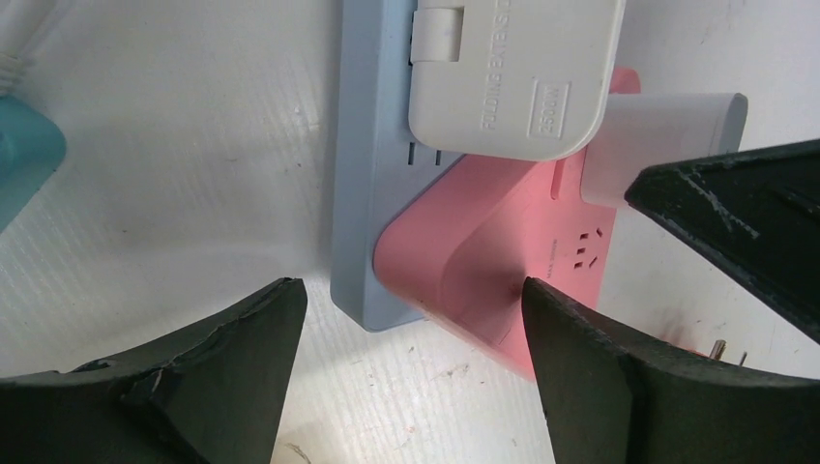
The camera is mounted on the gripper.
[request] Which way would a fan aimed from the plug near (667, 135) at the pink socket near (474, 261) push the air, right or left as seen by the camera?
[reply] left
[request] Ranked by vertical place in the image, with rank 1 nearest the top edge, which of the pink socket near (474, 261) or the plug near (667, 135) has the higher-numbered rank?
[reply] the pink socket
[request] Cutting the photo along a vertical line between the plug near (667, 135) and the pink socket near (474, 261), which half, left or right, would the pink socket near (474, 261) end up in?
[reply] left
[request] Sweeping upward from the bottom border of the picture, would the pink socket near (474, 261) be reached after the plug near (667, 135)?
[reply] no
